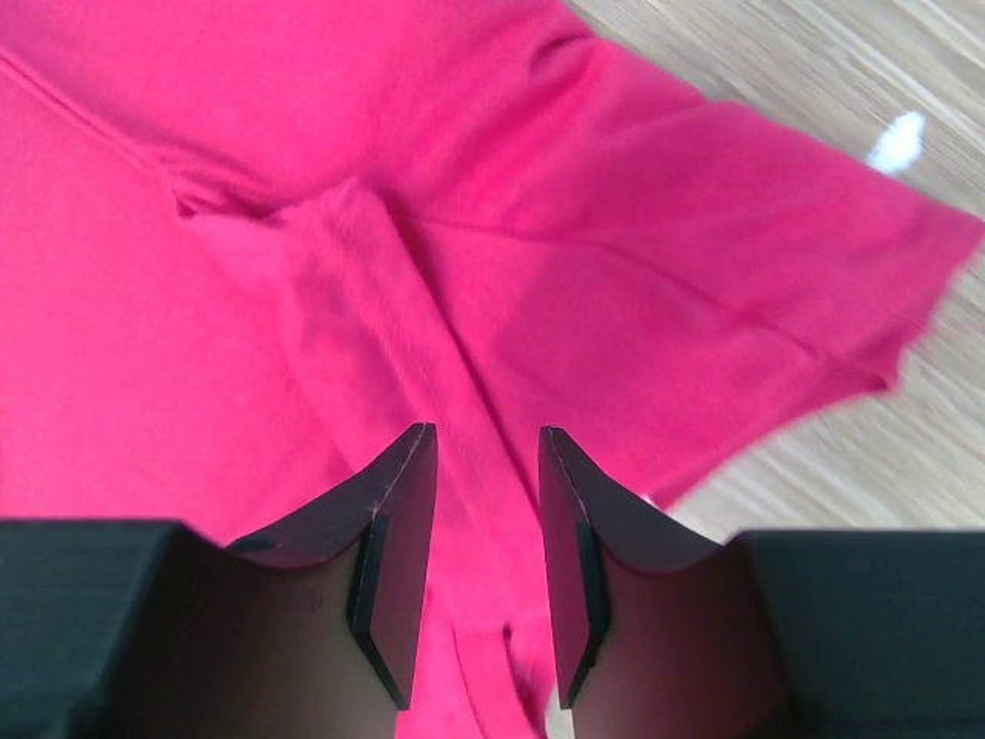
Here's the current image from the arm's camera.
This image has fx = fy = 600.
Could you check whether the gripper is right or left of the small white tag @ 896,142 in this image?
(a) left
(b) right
a
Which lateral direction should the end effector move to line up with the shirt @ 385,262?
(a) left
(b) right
a
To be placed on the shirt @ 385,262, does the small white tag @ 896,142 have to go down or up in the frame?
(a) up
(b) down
b
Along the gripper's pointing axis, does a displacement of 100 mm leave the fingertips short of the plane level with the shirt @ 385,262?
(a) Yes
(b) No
b
